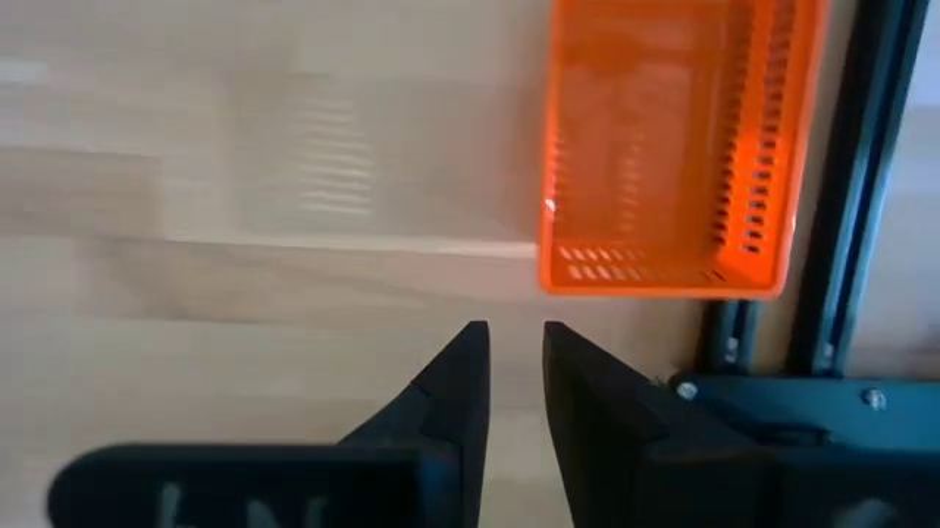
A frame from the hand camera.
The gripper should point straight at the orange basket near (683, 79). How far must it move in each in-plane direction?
right by 10.0 cm, then up by 5.8 cm

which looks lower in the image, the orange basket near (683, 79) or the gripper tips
the gripper tips

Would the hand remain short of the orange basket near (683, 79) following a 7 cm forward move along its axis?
yep

